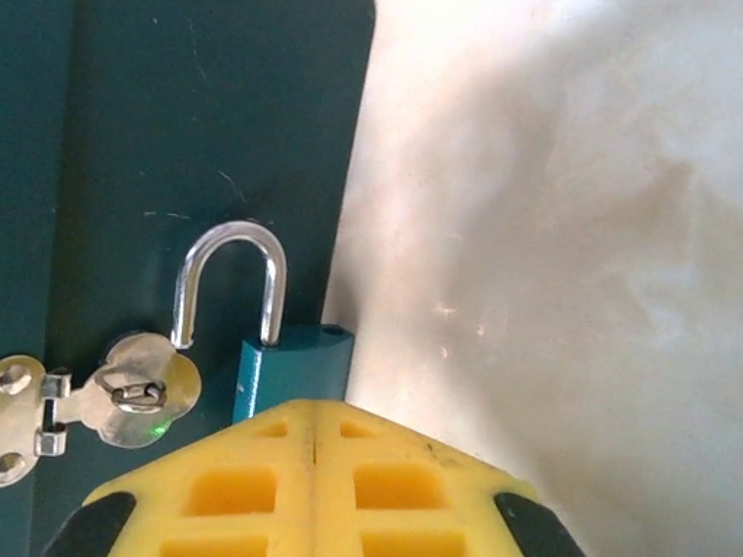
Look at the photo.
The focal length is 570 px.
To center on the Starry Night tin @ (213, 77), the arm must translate left.
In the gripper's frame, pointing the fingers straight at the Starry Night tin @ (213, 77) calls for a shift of 1.8 cm left and 5.0 cm up.
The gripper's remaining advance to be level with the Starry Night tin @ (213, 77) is 3.3 cm.
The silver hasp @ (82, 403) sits 4.0 cm from the gripper's fingertips.
